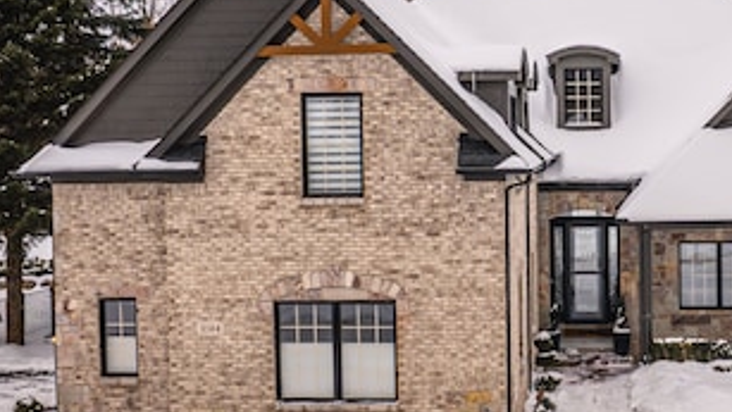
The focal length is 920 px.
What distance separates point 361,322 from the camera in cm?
1442

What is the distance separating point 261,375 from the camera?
1468 cm

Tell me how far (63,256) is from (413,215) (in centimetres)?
561

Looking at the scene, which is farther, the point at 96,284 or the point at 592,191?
the point at 592,191

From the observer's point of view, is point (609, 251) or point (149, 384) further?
point (609, 251)

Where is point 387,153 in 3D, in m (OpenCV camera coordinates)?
(0.35, -0.80, 14.09)

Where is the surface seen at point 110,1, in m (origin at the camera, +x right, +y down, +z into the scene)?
(-7.78, -6.37, 30.16)

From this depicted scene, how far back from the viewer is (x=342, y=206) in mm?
14291

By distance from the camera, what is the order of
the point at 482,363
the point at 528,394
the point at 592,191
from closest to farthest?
the point at 482,363 < the point at 528,394 < the point at 592,191

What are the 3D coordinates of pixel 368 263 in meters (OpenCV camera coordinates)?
(0.06, 0.88, 14.25)

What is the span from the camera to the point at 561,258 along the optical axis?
75.8ft

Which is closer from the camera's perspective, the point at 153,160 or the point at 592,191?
the point at 153,160

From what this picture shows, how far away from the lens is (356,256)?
14274 millimetres

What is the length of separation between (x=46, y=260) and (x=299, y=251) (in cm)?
2714

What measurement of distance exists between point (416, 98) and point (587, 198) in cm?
974

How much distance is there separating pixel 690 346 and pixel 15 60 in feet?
57.3

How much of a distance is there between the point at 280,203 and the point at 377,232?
5.16ft

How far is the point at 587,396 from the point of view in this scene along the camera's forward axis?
59.2 feet

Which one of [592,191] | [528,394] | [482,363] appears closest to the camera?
[482,363]

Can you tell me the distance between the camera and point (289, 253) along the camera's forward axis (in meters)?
14.5

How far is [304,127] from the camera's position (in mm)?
14389

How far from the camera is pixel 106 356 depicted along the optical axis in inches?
610

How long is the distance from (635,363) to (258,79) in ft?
36.7
